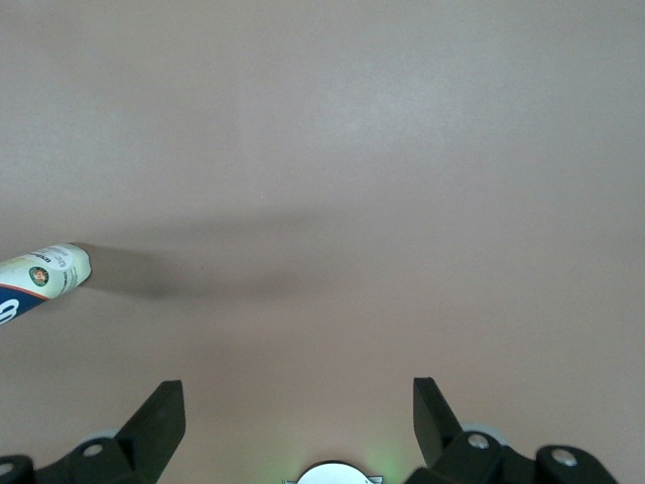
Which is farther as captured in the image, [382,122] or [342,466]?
[342,466]

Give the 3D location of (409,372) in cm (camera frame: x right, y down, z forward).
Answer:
(14.6, 22.2, 66.9)

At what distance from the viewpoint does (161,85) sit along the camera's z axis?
57.2cm

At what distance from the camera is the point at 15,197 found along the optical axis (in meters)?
0.61

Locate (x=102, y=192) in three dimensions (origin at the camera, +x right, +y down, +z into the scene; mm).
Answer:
(-349, -81, 607)

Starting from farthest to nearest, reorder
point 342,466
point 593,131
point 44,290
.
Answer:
point 342,466 → point 593,131 → point 44,290

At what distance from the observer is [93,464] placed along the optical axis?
0.320 ft

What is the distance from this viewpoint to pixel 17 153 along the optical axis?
59.5 cm

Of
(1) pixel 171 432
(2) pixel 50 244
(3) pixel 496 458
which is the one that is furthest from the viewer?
(2) pixel 50 244

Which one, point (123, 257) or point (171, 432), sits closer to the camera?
point (171, 432)

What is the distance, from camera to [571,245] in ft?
2.02

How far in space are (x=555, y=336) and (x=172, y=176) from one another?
2.221 ft

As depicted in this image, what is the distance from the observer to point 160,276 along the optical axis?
63.6cm

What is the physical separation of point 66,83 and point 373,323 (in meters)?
0.60

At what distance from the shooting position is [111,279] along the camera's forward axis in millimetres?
638

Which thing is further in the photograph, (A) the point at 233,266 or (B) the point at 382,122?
(A) the point at 233,266

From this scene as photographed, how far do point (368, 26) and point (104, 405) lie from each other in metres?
0.76

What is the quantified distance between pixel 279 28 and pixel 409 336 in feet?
1.69

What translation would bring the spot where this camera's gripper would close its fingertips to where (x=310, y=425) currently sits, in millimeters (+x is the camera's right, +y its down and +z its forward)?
(-14, 264, 529)

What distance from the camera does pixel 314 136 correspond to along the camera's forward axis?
58.5 centimetres

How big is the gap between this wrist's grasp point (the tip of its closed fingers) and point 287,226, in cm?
46.3

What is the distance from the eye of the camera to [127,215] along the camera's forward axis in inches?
24.19

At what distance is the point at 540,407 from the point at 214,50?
0.79 m

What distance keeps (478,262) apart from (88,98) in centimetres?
65.1

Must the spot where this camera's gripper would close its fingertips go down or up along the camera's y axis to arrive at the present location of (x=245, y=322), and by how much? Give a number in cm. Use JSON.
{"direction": "down", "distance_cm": 7.1}

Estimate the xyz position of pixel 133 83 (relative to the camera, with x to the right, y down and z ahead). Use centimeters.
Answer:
(-28.3, -23.7, 57.2)

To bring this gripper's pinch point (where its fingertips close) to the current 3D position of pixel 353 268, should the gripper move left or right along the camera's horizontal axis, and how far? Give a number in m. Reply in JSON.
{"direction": "right", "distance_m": 0.056}
